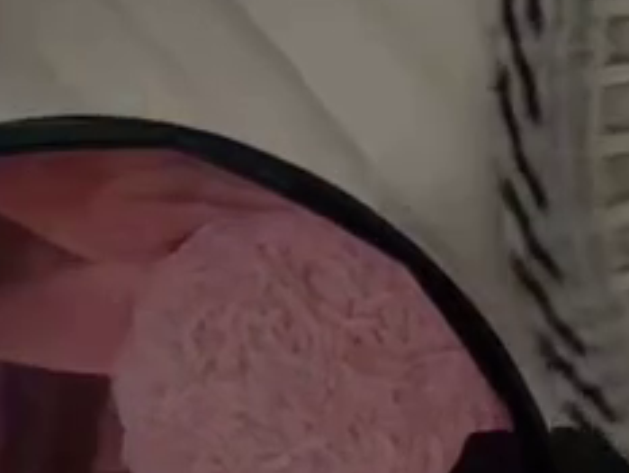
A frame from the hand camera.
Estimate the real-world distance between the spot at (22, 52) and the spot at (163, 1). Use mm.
Best guess: 53 mm.

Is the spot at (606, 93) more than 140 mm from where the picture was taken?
yes

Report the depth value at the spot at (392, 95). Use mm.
Somewhere near 243 mm.

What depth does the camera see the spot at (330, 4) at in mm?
It's about 249 mm away.

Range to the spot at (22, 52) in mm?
About 295 mm.

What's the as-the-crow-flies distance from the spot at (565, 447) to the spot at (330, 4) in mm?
roughly 178 mm

